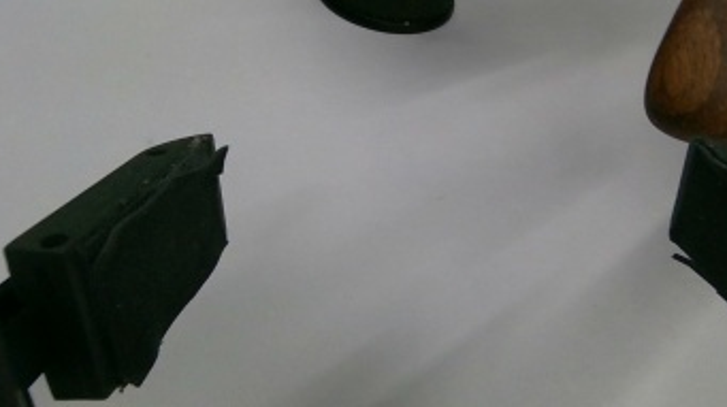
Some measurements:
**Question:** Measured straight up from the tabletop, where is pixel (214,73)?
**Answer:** Its height is 0.0 in.

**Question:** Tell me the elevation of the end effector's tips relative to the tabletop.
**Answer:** I'd estimate 2.5 in.

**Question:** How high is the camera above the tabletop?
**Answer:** It's 5.6 in up.

